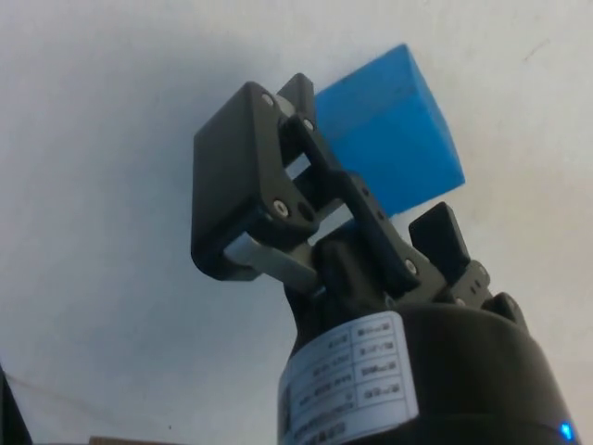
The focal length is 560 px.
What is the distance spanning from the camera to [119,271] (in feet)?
1.178

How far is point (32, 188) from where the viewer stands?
0.320 metres

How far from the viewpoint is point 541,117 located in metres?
0.277

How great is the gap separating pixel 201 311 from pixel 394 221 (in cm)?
14.6

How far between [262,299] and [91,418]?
0.208 meters

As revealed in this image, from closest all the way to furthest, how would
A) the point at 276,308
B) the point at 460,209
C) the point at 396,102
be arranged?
the point at 396,102 < the point at 460,209 < the point at 276,308

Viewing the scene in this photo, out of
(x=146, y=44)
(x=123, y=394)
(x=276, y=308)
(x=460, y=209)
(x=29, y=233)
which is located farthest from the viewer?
(x=123, y=394)

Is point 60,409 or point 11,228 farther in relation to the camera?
point 60,409

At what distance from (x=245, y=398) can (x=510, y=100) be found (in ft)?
0.964

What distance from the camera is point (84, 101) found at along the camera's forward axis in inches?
11.18

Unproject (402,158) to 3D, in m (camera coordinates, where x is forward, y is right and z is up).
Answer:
(0.234, 0.043, 0.031)

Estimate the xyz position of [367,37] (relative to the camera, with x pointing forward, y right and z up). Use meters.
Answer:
(0.257, 0.031, 0.088)

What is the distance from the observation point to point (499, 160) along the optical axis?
11.56 inches

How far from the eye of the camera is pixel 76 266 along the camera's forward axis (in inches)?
14.11

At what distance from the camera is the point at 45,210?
1.083 ft

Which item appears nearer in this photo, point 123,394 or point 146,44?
point 146,44

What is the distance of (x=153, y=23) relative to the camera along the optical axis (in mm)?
258

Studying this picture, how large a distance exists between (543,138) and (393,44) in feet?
0.302

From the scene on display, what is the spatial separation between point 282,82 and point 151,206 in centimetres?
10.9

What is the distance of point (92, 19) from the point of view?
0.846 ft

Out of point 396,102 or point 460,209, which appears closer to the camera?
point 396,102

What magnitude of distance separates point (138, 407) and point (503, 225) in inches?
12.40

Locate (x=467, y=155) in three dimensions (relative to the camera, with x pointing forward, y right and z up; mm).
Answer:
(293, 87, 40)
